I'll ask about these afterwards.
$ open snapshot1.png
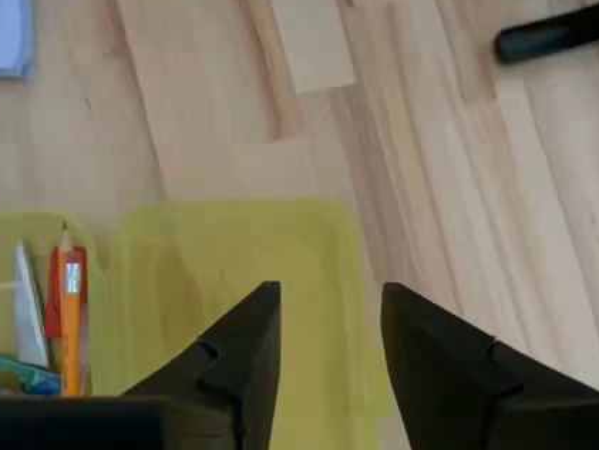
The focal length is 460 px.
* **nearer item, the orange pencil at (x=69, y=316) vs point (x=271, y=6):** the orange pencil at (x=69, y=316)
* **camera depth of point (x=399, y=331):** 9.2 cm
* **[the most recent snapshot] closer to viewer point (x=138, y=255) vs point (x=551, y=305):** point (x=138, y=255)
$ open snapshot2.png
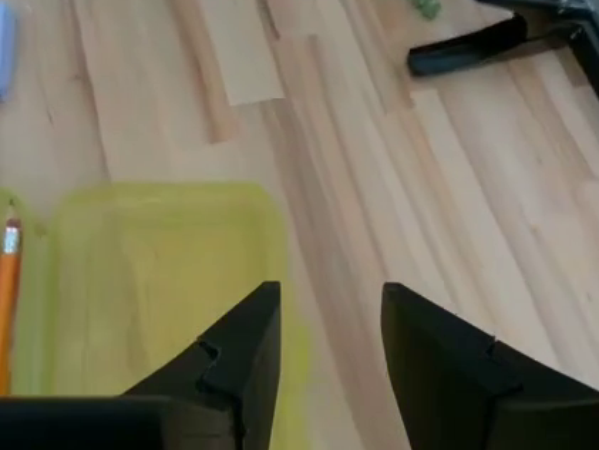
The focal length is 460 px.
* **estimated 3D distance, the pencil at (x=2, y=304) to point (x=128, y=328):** 7.5 cm
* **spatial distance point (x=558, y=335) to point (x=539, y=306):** 2.4 cm
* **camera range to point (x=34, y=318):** 28.6 cm
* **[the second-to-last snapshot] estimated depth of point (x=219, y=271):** 29.1 cm
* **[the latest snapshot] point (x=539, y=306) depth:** 35.2 cm
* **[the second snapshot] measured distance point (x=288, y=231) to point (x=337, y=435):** 14.0 cm
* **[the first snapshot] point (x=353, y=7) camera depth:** 32.3 cm
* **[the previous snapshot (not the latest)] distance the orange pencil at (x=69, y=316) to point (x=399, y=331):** 22.4 cm
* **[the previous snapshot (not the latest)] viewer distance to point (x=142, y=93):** 29.0 cm
